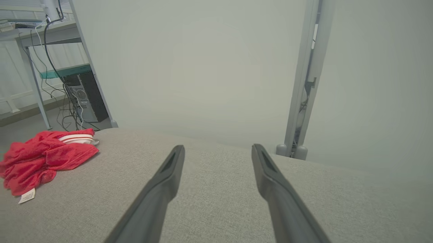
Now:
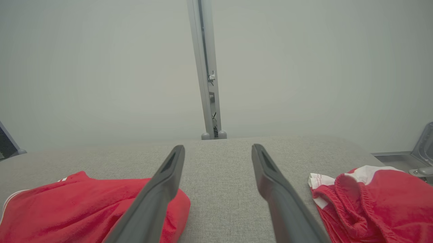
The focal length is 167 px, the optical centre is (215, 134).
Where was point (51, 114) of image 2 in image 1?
[142, 94]
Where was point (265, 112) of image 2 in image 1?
[369, 137]
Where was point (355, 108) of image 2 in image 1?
out of view
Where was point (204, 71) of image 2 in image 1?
[304, 75]
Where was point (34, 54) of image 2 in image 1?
[140, 38]
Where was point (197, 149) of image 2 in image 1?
[292, 171]
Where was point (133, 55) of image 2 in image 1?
[228, 49]
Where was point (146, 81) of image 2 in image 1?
[235, 78]
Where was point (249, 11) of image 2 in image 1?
[386, 10]
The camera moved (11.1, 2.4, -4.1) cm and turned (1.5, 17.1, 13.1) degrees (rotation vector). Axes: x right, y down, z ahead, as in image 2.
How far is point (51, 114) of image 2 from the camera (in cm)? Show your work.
Same point in image 1: (142, 94)
Lens distortion: too large to triangulate
Depth ≈ 72.3 cm
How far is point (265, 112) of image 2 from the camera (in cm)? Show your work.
Same point in image 1: (369, 137)
Lens distortion: too large to triangulate
Depth ≈ 69.8 cm
